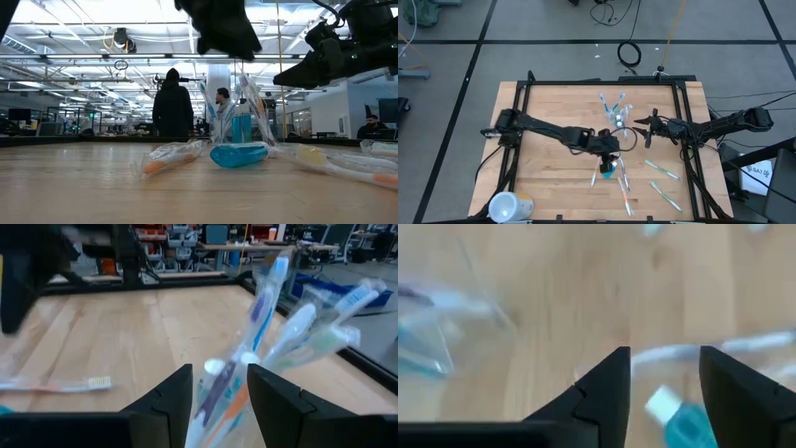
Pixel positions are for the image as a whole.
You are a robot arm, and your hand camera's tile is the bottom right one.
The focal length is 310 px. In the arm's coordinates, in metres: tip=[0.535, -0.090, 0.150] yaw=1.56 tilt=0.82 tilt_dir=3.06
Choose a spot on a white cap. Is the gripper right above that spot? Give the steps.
White cap: at (663, 404)
Spot straight below the gripper: (634, 412)
Offset right in the picture ≈ 0.020 m
Offset up in the picture ≈ 0.003 m
Picture right, in the arm's axes = (cos(yaw), sin(yaw)) = (cos(1.56), sin(1.56)) = (0.011, 1.000)
Picture up, in the arm's axes = (-sin(yaw), cos(yaw)) = (-1.000, 0.011)
Move = offset right · picture right + offset up · picture up = 0.020 · (0.011, 1.000) + 0.003 · (-1.000, 0.011) = (-0.003, 0.020) m
Target = tip + move = (0.535, -0.090) + (-0.003, 0.020) = (0.532, -0.070) m
Distance to move = √((-0.003)² + 0.020²) = 0.02022 m
Lined up (within 0.02 m)? 0.02022 ≥ 0.02, so no
